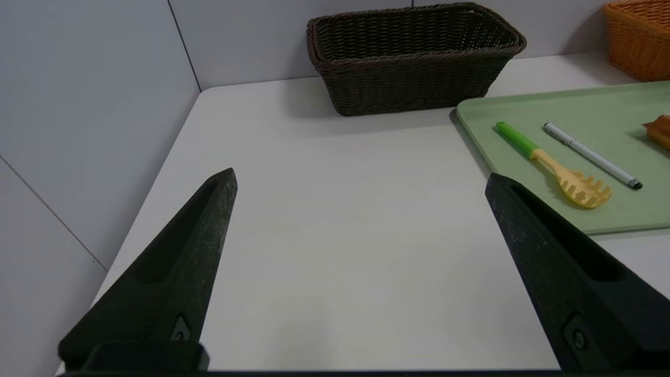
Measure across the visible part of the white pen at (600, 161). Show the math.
Physical size ≈ 13.0 cm
Edge pixels: (544, 124), (641, 188)
Apparent size = √((641 − 544)² + (188 − 124)²) = 116 px
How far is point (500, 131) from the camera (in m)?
0.45
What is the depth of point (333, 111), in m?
0.53
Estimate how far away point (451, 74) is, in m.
0.46
